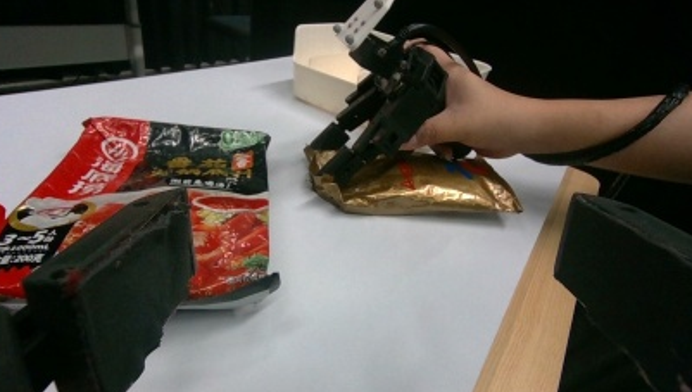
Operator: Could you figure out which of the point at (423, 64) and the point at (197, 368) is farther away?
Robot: the point at (423, 64)
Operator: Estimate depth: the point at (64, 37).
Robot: roughly 56.9 inches
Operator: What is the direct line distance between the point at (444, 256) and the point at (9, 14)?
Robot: roughly 83.1 inches
